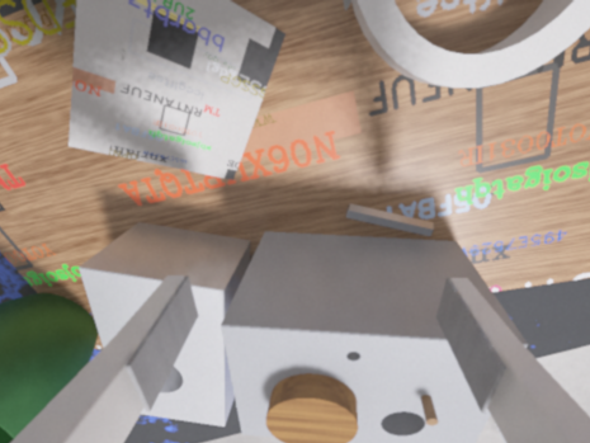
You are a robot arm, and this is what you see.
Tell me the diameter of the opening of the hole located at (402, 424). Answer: 2.1cm.
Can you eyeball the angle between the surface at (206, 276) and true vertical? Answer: 0°.
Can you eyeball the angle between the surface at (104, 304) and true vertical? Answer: 90°.
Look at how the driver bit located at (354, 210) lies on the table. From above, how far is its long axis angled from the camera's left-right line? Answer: 10°.
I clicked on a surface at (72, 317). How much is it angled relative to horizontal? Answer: 69°.
